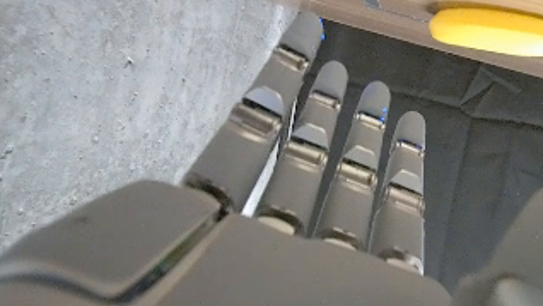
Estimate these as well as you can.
Find the distance between point (x=198, y=43) and the camera. Give it in cm. Leave out the unit.

56.5

Find the distance between the banana seen at (x=501, y=29) and the camera. Give it in cm. Leave out the unit.

30.0

Find the distance between point (x=496, y=62) and the camera. Give it in cm. Leave out the unit.

61.3

Find the distance between point (x=270, y=4) and the camera. Give it in cm. Leave out the unit.

76.1

